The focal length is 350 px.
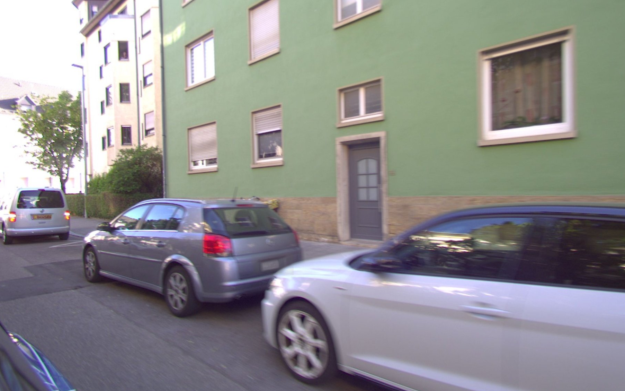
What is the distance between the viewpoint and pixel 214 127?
457 inches

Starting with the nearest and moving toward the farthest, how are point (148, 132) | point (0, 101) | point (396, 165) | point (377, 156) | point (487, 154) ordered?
1. point (487, 154)
2. point (396, 165)
3. point (377, 156)
4. point (148, 132)
5. point (0, 101)

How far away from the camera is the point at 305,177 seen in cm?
878

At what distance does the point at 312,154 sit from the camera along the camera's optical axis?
858 centimetres

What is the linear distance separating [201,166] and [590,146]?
10.8 meters

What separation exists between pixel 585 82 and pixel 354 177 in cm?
446

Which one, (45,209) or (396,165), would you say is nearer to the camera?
(396,165)

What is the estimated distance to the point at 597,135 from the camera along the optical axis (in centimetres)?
498

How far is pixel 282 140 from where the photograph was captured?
31.4 ft

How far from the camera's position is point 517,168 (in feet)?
18.5

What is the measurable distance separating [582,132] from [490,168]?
1.34 metres

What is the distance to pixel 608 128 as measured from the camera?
16.0 feet

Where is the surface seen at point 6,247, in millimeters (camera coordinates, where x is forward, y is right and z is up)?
(10643, -9359, -1539)

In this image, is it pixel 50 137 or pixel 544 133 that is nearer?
pixel 544 133

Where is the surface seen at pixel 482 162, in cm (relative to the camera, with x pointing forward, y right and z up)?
(599, 296, 57)

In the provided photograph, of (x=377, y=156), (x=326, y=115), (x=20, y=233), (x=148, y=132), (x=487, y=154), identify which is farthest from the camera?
(x=148, y=132)

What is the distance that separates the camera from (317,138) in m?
8.43

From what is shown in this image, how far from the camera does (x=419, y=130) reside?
673 centimetres

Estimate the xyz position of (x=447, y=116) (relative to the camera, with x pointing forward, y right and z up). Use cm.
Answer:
(638, 251, 143)

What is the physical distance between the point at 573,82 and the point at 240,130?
8.15 metres

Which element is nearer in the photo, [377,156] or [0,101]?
[377,156]

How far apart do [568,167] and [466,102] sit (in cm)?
189

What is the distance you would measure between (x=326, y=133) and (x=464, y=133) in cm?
319
